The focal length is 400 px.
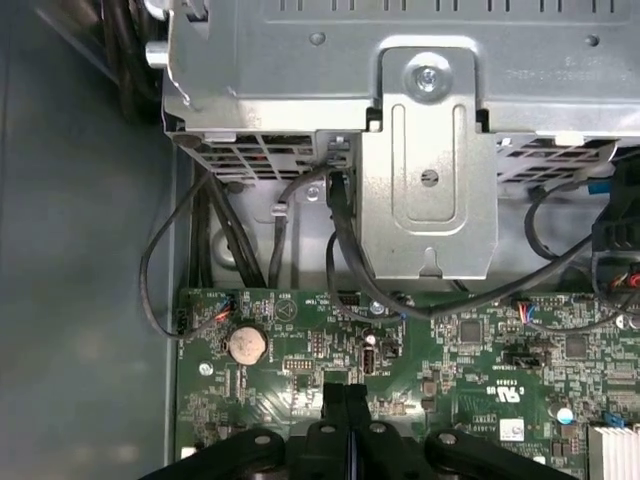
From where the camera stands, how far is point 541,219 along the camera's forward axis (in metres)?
0.235

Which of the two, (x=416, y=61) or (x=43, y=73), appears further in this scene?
(x=416, y=61)

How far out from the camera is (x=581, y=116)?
0.144 m

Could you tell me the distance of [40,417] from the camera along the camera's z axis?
114mm

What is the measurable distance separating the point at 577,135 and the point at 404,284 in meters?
0.114

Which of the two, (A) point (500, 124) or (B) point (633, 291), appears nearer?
(A) point (500, 124)

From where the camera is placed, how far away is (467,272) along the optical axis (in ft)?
0.457

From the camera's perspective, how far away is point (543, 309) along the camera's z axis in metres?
0.218

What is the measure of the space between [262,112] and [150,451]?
16.9cm

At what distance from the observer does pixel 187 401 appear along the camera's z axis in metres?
0.219

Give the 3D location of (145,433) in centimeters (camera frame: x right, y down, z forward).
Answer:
(-8.2, 9.0, 18.8)

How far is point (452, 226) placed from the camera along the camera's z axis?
139mm

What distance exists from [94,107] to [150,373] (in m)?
0.124

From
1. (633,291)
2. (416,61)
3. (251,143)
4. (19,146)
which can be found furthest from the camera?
(633,291)

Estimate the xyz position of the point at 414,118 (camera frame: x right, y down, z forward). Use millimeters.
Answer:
(35, -45, 142)

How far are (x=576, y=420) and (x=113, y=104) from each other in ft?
0.901

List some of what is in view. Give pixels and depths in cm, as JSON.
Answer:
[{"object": "silver drive cage", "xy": [429, 171], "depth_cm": 14.2}]

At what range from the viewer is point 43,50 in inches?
4.50
